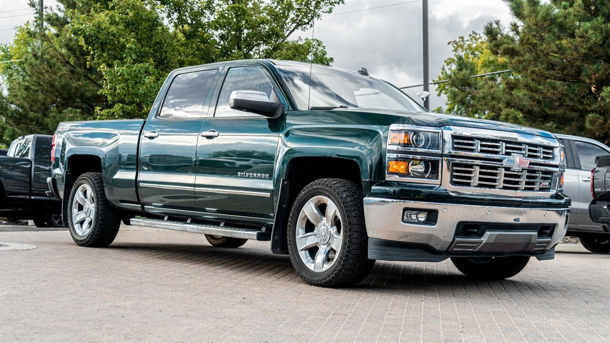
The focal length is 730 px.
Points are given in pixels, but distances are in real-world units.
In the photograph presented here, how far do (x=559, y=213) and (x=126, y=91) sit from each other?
15932mm

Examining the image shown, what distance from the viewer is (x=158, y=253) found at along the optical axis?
29.2 ft

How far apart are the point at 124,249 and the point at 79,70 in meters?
22.0

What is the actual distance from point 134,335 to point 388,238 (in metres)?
2.21

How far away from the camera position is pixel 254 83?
24.1 ft

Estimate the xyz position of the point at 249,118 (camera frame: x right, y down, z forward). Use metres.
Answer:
(-0.54, -0.51, 7.00)

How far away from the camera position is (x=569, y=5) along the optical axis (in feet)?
58.9

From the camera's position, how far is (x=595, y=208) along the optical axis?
11297 mm

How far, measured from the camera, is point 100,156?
345 inches

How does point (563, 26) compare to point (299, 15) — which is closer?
point (563, 26)

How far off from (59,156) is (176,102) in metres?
2.35

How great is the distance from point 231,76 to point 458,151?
2.87m

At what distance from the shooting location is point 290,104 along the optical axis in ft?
22.1

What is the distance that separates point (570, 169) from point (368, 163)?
24.0ft

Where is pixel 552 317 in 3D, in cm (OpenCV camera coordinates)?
(177, 105, 520)

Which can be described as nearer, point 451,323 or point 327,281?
point 451,323

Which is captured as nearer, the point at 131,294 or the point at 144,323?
the point at 144,323

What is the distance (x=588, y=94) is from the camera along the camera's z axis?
17.7 metres

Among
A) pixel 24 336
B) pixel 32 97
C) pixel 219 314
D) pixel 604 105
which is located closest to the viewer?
pixel 24 336

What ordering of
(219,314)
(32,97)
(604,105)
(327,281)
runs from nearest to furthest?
(219,314) < (327,281) < (604,105) < (32,97)

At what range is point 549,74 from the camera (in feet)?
59.0

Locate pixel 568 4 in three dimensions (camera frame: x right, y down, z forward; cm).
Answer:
(642, -408, 1769)

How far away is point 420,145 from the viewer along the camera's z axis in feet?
18.6
